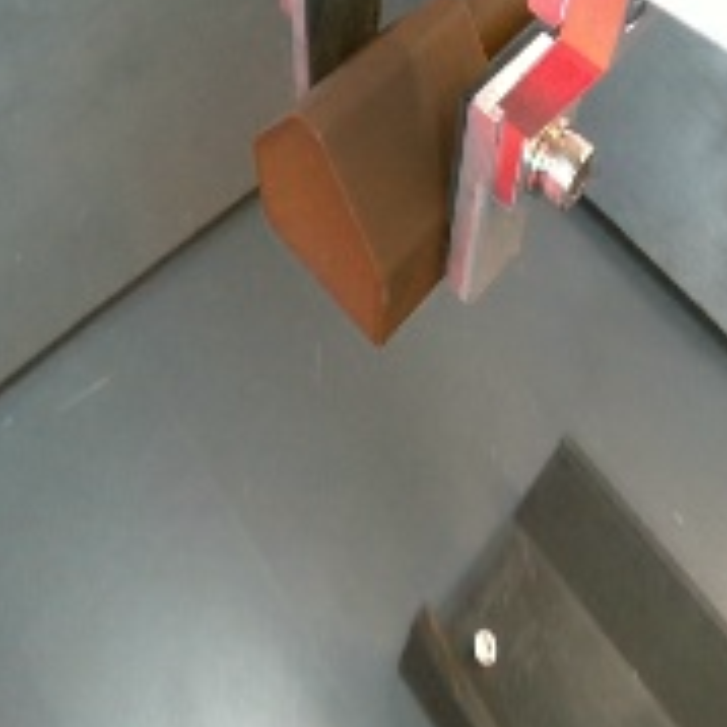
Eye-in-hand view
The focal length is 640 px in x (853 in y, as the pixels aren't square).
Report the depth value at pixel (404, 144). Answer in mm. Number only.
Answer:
125
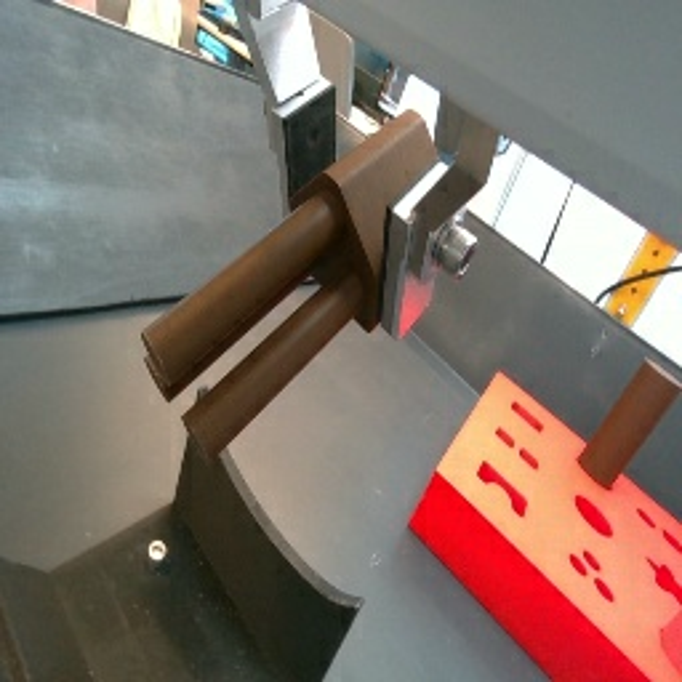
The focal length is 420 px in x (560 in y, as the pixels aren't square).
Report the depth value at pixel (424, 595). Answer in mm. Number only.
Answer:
300
